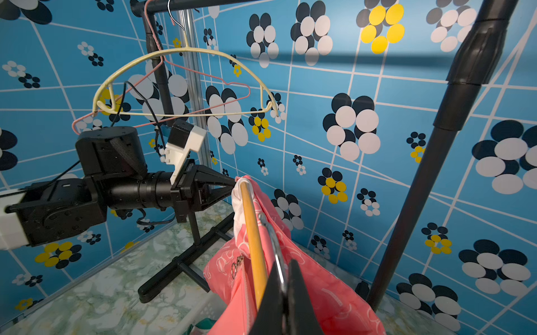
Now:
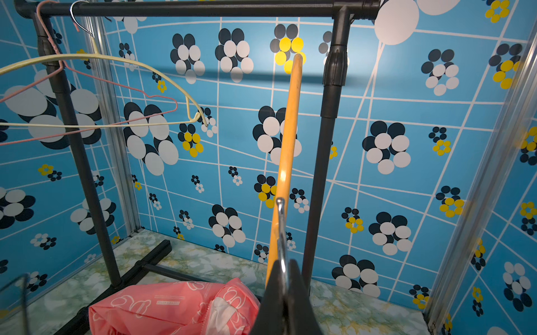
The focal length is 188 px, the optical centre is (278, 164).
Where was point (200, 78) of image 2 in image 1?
[273, 61]
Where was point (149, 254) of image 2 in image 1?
[221, 222]
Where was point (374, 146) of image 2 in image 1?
[493, 154]
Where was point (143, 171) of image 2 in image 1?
[218, 149]
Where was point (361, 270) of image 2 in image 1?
[437, 295]
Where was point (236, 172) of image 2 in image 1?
[300, 162]
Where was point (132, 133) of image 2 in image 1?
[211, 114]
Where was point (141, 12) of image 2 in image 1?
[223, 1]
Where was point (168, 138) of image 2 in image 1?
[240, 121]
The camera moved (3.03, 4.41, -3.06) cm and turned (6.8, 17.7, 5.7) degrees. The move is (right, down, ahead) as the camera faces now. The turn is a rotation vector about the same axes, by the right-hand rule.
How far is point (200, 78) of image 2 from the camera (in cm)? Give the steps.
Match in image 1: (273, 61)
Lens distortion: small, but non-square pixels can throw off triangulation
Depth ~ 61.3 cm
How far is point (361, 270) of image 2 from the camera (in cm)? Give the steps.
Match in image 1: (437, 295)
Lens distortion: small, but non-square pixels can throw off triangulation
Depth ~ 64.4 cm
